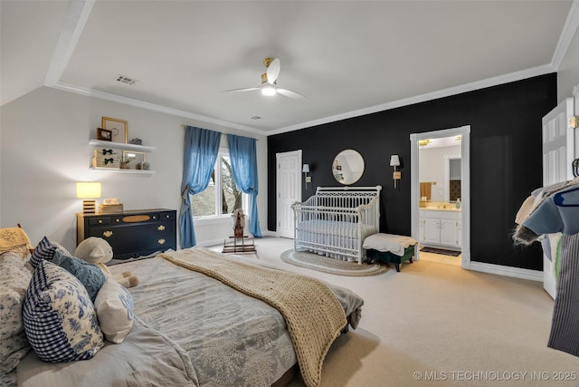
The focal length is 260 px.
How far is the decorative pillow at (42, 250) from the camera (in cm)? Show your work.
Endpoints: (51, 241), (32, 267)
Actual size ≈ 17.8 cm
Size in pixels = sqrt((51 - 32)^2 + (267 - 241)^2) = 32 px
Distance = focal length * actual size / size in pixels = 260 * 17.8 / 32 = 144.6 cm
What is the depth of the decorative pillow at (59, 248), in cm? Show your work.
Endpoints: (48, 239), (68, 255)
Actual size ≈ 15.8 cm
Size in pixels = sqrt((68 - 48)^2 + (255 - 239)^2) = 26 px
Distance = focal length * actual size / size in pixels = 260 * 15.8 / 26 = 158.0 cm
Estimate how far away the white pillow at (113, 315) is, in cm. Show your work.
Endpoints: (107, 278), (123, 341)
Actual size ≈ 27.9 cm
Size in pixels = sqrt((123 - 107)^2 + (341 - 278)^2) = 65 px
Distance = focal length * actual size / size in pixels = 260 * 27.9 / 65 = 111.6 cm
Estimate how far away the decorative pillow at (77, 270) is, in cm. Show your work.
Endpoints: (57, 249), (99, 290)
Actual size ≈ 30.1 cm
Size in pixels = sqrt((99 - 57)^2 + (290 - 249)^2) = 59 px
Distance = focal length * actual size / size in pixels = 260 * 30.1 / 59 = 132.6 cm
